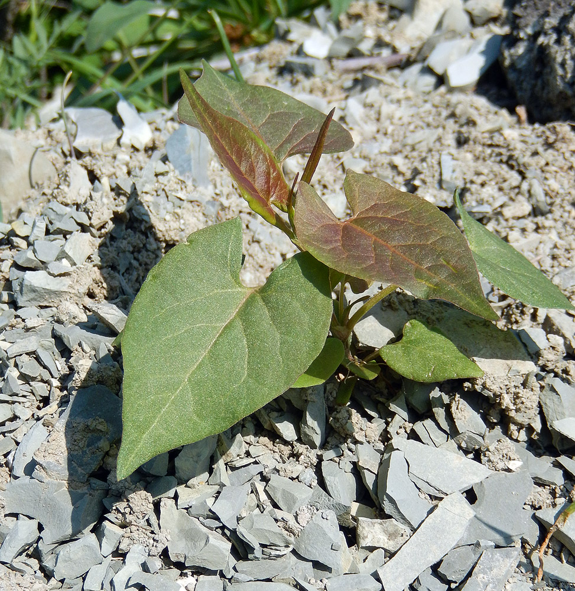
the flat stone fragment at x=440, y=468 real-world length - 1.7 cm
width (the flat stone fragment at x=440, y=468) - 0.9 cm
